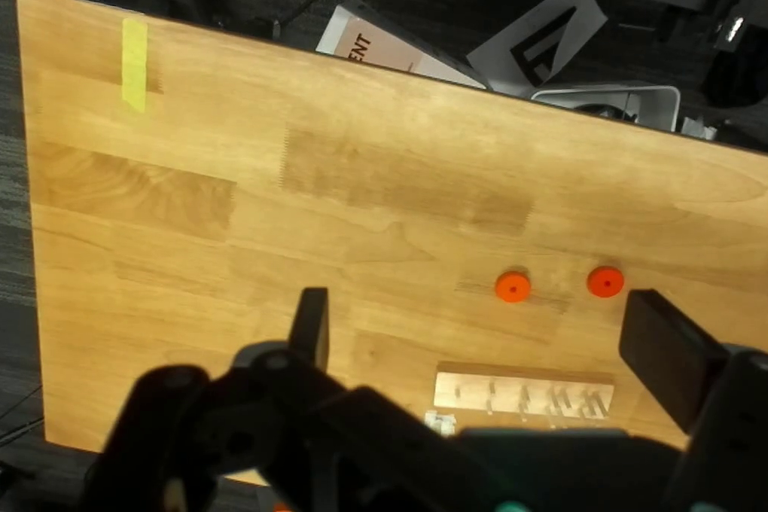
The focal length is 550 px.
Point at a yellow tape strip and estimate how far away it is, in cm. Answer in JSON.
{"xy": [132, 27], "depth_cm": 54.6}
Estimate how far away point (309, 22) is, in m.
1.247
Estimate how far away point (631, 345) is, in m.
0.155
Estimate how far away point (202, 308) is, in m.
0.680
